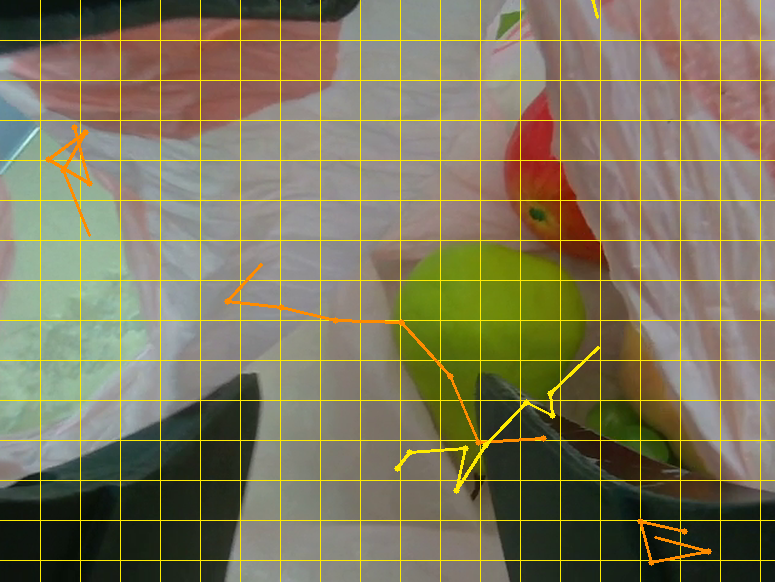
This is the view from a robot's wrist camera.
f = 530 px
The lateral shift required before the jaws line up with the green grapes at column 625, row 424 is 4in to the right.
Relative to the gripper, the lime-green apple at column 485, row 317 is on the right.
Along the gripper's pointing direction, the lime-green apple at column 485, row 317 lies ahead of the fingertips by 2in.
